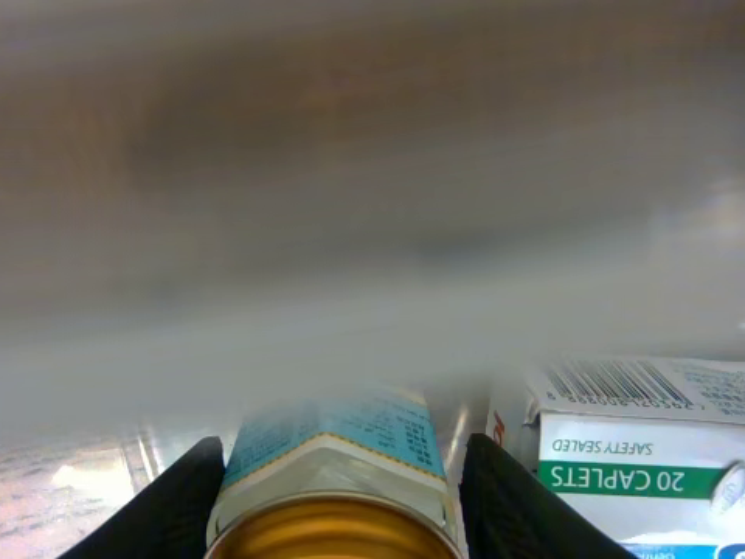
<question>Which ways, and how much each, should the gripper shift so its fingertips land on the box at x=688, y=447?</question>
<answer>2.2 in to the right / 0.4 in up / 0.3 in back</answer>
